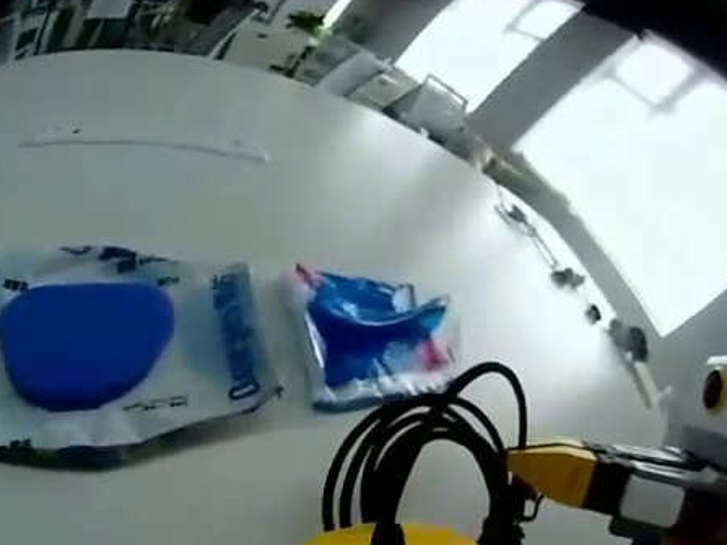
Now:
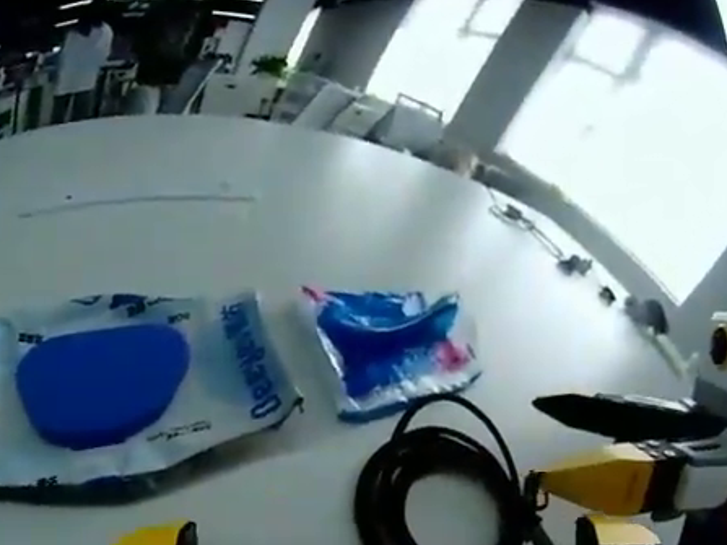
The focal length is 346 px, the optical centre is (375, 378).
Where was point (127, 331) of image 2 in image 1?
[114, 288]
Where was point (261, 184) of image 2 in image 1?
[272, 145]
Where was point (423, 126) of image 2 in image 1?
[446, 110]
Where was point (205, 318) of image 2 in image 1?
[195, 285]
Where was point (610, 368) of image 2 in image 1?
[582, 389]
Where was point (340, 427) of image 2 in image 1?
[313, 415]
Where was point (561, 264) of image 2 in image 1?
[555, 275]
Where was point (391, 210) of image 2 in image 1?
[397, 193]
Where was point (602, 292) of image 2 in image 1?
[589, 310]
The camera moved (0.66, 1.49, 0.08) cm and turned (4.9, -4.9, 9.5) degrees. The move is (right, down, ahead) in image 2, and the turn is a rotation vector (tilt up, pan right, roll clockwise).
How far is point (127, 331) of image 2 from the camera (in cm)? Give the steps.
Same point in image 1: (114, 288)
Lens distortion: too large to triangulate
Estimated depth ≈ 16.2 cm
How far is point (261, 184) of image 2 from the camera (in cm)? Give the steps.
Same point in image 1: (272, 145)
Lens distortion: too large to triangulate
Estimated depth ≈ 38.7 cm
